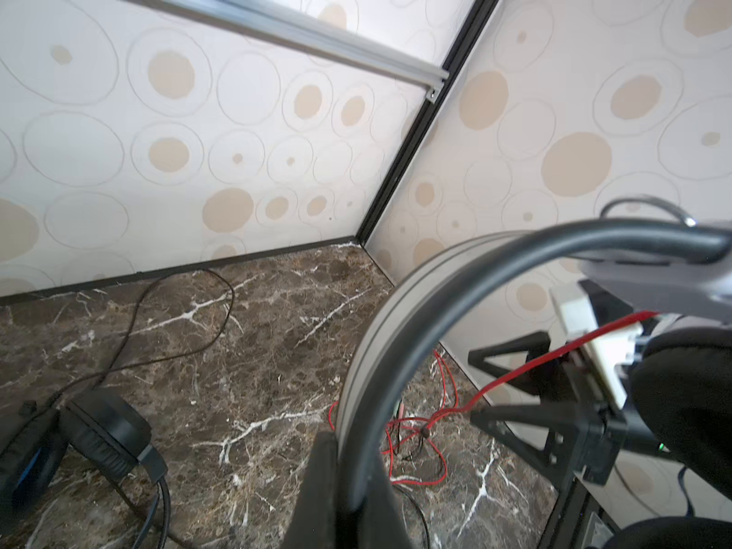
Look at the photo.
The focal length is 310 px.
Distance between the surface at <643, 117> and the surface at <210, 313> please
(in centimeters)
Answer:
77.9
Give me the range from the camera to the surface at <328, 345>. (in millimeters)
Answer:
618
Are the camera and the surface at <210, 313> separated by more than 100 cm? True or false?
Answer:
False
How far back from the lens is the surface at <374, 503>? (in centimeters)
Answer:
6.4
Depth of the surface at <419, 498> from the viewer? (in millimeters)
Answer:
505
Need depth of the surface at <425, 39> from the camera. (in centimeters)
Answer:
60.4
